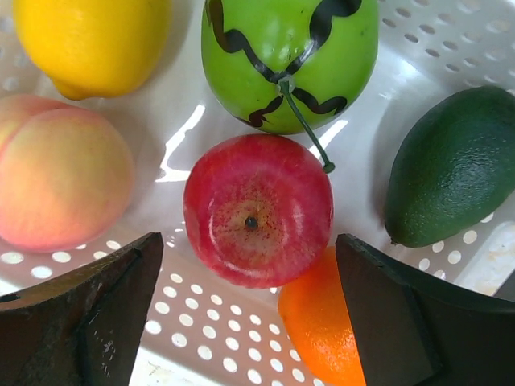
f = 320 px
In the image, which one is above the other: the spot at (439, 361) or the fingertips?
the fingertips
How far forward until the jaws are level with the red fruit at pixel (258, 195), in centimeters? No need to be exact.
1 centimeter
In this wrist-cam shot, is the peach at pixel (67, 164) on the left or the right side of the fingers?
left
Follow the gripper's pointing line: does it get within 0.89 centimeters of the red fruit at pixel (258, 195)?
no
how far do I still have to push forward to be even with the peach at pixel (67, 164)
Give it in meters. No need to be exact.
0.02 meters
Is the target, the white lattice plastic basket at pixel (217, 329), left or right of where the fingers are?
left
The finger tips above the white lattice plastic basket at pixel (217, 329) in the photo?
yes
